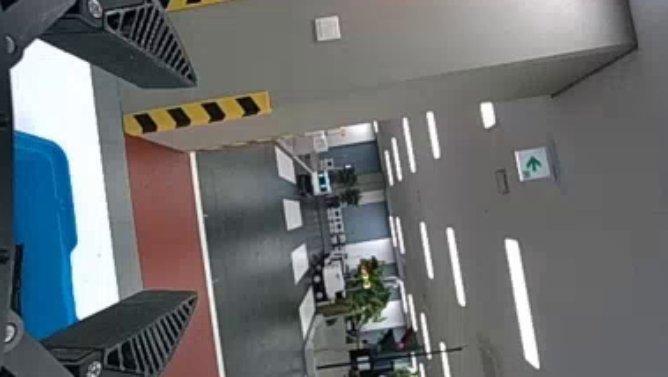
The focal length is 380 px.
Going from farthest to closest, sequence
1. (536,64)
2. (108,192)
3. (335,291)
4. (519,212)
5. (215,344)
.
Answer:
(335,291)
(519,212)
(215,344)
(536,64)
(108,192)

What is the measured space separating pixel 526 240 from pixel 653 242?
4.621ft

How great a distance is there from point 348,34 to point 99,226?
1713 mm

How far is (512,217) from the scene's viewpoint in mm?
3609

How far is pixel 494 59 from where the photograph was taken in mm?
1955

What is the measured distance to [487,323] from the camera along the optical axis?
4585 millimetres

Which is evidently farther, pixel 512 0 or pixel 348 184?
pixel 348 184

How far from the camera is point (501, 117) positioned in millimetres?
3568

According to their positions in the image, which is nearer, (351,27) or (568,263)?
(351,27)

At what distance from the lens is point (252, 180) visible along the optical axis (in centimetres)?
444.7

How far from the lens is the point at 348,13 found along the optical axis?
78.74 inches

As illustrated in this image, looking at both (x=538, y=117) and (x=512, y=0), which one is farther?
(x=538, y=117)

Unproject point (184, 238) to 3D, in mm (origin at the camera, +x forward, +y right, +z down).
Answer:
(2599, -1020, 343)

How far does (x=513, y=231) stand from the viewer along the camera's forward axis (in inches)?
142.55

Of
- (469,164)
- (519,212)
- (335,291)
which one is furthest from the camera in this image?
(335,291)

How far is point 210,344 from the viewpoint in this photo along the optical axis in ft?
8.867

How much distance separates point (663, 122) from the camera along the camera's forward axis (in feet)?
6.058

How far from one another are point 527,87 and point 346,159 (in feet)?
17.351

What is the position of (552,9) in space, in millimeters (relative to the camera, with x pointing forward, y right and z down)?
(1952, 1125, -922)

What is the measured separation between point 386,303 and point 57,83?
7.249m

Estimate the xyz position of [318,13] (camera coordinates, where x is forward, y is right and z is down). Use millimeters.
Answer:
(2007, -84, -926)

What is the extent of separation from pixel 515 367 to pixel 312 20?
398.4 centimetres

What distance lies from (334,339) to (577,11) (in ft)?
21.811
